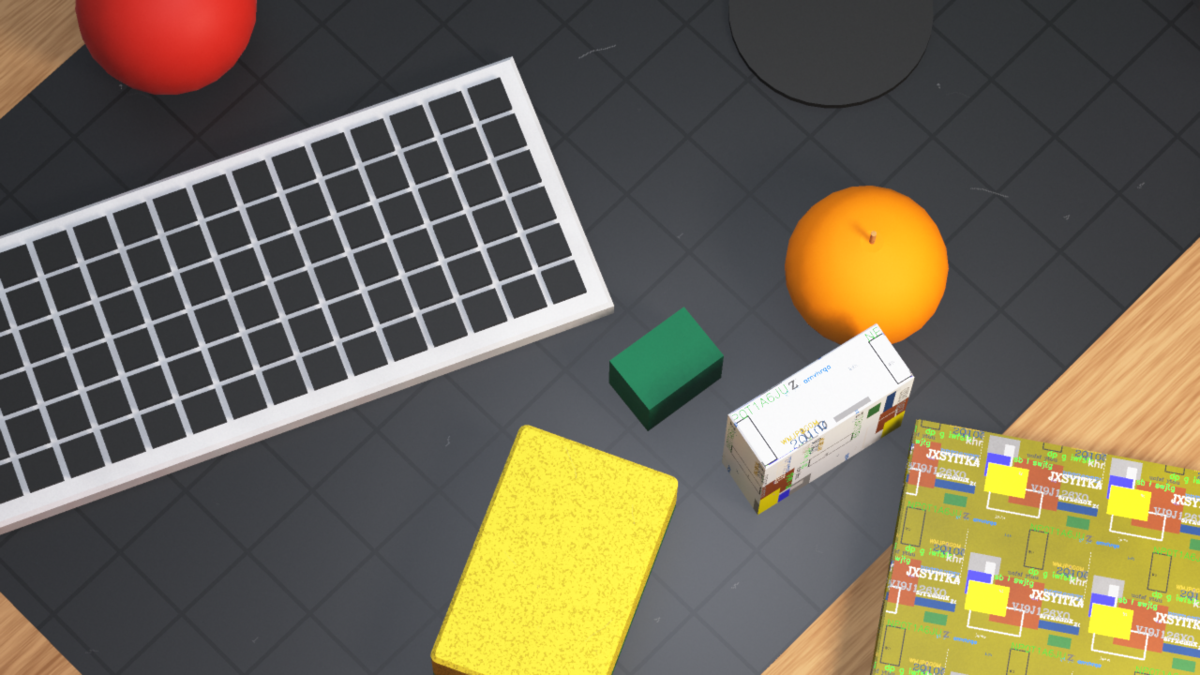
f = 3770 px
Depth estimate for the keyboard at pixel (281,289), please. (Unit: m) Answer in a sentence.

That's 1.69 metres.

The box at pixel (817,418) is less than 3 metres from camera, true?

yep

Find the depth of point (578,247). (Unit: m) Tell me briefly.

Looks like 1.70 metres.

Under 1 metre from the camera, point (352,145)?

nope

Where along the depth axis is point (8,611), counting from the camera, in m? Tell me briefly.

Depth: 1.66 metres.

